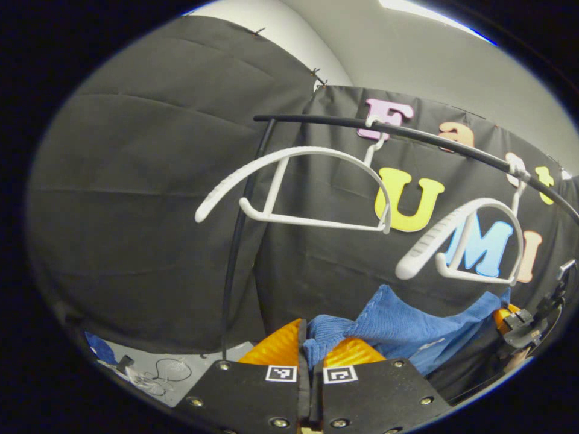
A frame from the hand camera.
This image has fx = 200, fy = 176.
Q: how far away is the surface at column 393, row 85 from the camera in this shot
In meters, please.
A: about 1.808m
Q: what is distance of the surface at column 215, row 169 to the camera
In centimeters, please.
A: about 75.7cm
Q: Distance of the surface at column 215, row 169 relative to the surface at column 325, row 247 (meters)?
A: about 0.639m
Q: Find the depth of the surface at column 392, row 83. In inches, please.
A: about 70.7in
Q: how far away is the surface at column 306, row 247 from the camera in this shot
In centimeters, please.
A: about 93.1cm
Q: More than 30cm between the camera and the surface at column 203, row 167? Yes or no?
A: yes
